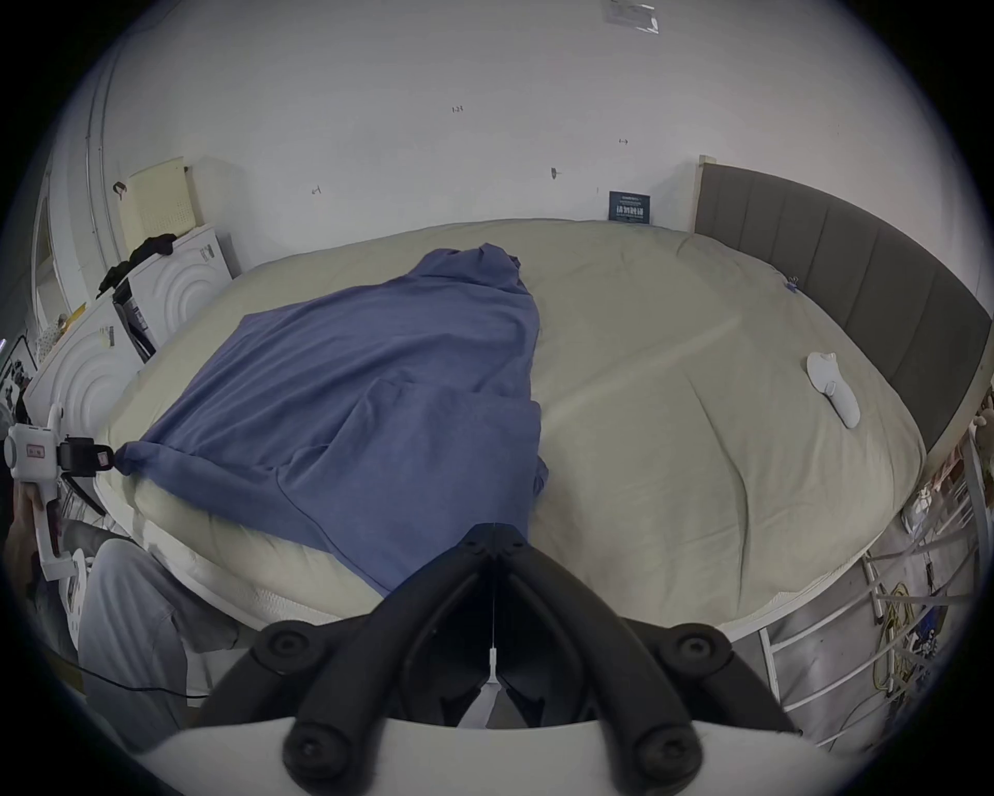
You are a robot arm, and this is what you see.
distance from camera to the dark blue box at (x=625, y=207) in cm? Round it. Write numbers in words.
Ninety-four centimetres.
